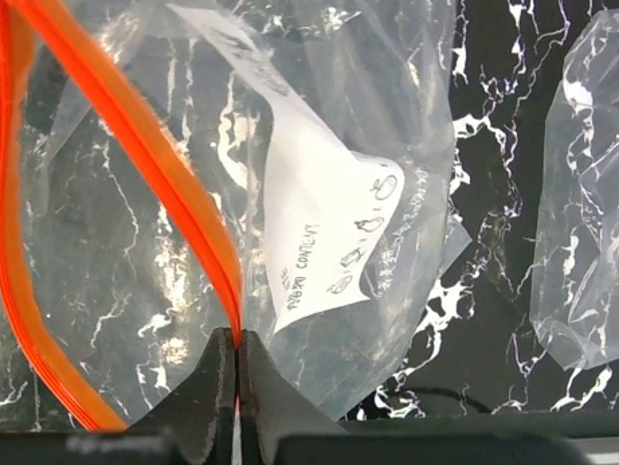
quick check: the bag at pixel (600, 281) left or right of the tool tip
From what I can see, right.
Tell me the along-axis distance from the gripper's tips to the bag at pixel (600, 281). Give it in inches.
Close to 6.1 in.
